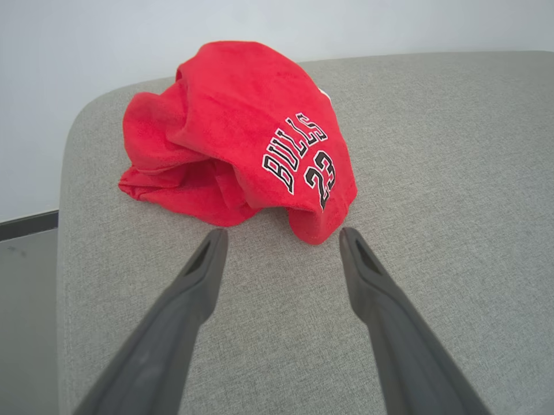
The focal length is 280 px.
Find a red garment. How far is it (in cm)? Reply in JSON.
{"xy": [236, 143], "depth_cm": 14.5}
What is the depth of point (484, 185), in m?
0.280
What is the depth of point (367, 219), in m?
0.242
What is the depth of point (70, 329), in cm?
19.2
